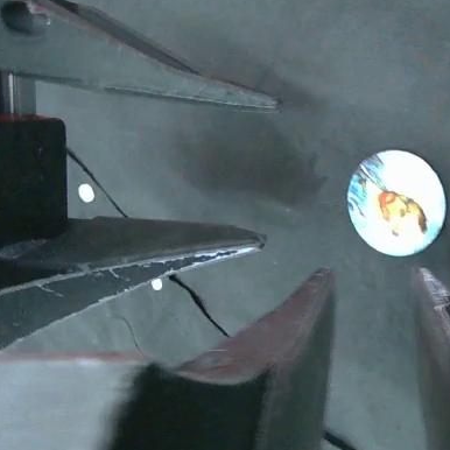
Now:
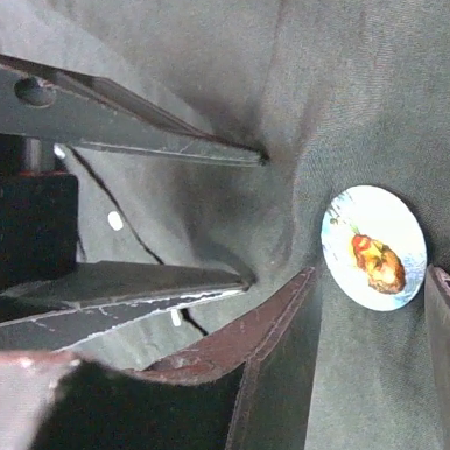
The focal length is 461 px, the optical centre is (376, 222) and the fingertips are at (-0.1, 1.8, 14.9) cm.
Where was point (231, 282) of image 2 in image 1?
[246, 239]
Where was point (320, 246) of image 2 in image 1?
[346, 203]
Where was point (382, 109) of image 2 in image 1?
[411, 76]
